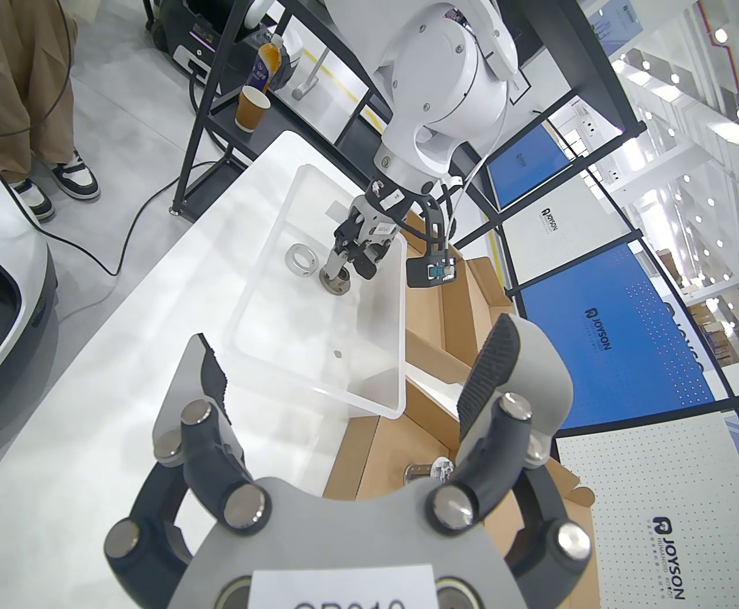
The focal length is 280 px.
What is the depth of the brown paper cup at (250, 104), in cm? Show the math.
Real size ~ 11.5 cm
Edge pixels: (237, 126), (260, 91)
Apparent size = sqrt((260 - 237)**2 + (126 - 91)**2) = 42 px
Depth = focal length * real size / apparent size = 280 * 11.5 / 42 = 76.7 cm
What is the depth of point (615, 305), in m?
1.887
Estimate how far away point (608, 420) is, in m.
1.652
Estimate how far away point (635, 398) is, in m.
1.591
